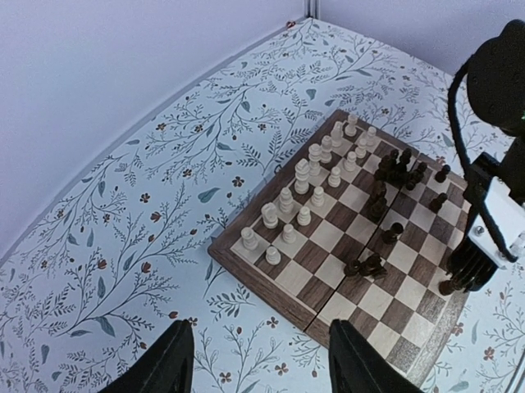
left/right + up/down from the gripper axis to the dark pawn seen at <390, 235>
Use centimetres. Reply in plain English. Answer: Go 14.2 cm to the right and 7.6 cm down.
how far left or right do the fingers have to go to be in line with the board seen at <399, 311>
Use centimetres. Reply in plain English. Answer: It's 14.7 cm to the right.
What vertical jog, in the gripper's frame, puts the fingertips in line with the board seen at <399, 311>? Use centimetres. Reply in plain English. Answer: The TCP, moving up or down in the gripper's frame to center on the board seen at <399, 311>, needs to go 13.6 cm down.
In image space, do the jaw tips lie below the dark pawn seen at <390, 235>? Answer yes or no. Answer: Yes.
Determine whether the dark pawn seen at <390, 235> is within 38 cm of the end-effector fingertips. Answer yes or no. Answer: Yes
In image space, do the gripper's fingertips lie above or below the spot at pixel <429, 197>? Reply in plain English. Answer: In the camera image, the gripper's fingertips are below the spot at pixel <429, 197>.
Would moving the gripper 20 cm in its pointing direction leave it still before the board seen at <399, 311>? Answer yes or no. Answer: No
